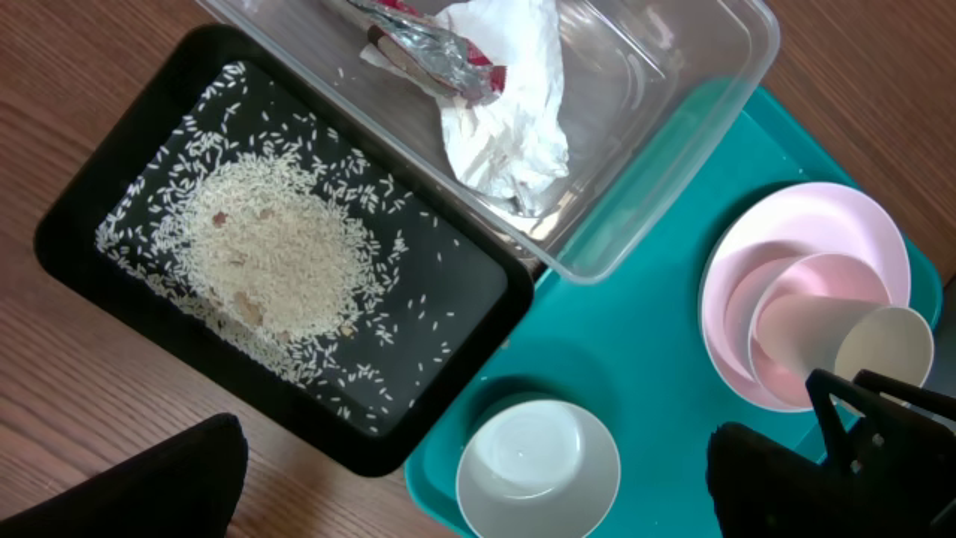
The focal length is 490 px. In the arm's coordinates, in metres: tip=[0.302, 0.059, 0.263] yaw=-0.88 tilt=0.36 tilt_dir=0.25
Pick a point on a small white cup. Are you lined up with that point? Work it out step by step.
Small white cup: at (539, 465)
Where the gripper would land: (419, 269)
Error right in the picture: about 0.095 m
Error up in the picture: about -0.159 m
Picture right, in the arm's axes = (cos(yaw), sin(yaw)) = (cos(-0.88), sin(-0.88)) = (0.637, -0.771)
Picture up, in the arm's axes = (-sin(yaw), cos(yaw)) = (0.771, 0.637)
Move = error right * picture right + error up * picture up = 0.095 * (0.637, -0.771) + (-0.159) * (0.771, 0.637) = (-0.062, -0.175) m
Goal = tip + move = (0.302, 0.059) + (-0.062, -0.175) = (0.240, -0.116) m
Length of the move = sqrt((-0.062)^2 + (-0.175)^2) = 0.186 m
Lined up (within 0.02 m)? 0.186 >= 0.02, so no
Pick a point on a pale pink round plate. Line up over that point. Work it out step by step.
Pale pink round plate: at (817, 217)
Where the gripper would land: (419, 269)
Error right in the picture: about 0.318 m
Error up in the picture: about 0.041 m
Picture right, in the arm's axes = (cos(yaw), sin(yaw)) = (cos(-0.88), sin(-0.88)) = (0.637, -0.771)
Picture up, in the arm's axes = (-sin(yaw), cos(yaw)) = (0.771, 0.637)
Move = error right * picture right + error up * picture up = 0.318 * (0.637, -0.771) + 0.041 * (0.771, 0.637) = (0.234, -0.219) m
Goal = tip + move = (0.302, 0.059) + (0.234, -0.219) = (0.536, -0.160) m
Length of the move = sqrt(0.234^2 + (-0.219)^2) = 0.320 m
Lined up before the move (within 0.02 m)? 0.320 >= 0.02, so no
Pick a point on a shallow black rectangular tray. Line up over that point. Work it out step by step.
Shallow black rectangular tray: at (217, 45)
Where the gripper would land: (419, 269)
Error right in the picture: about -0.131 m
Error up in the picture: about 0.150 m
Picture right, in the arm's axes = (cos(yaw), sin(yaw)) = (cos(-0.88), sin(-0.88)) = (0.637, -0.771)
Picture up, in the arm's axes = (-sin(yaw), cos(yaw)) = (0.771, 0.637)
Move = error right * picture right + error up * picture up = -0.131 * (0.637, -0.771) + 0.150 * (0.771, 0.637) = (0.032, 0.197) m
Goal = tip + move = (0.302, 0.059) + (0.032, 0.197) = (0.334, 0.256) m
Length of the move = sqrt(0.032^2 + 0.197^2) = 0.200 m
Lined up before the move (within 0.02 m)? 0.200 >= 0.02, so no
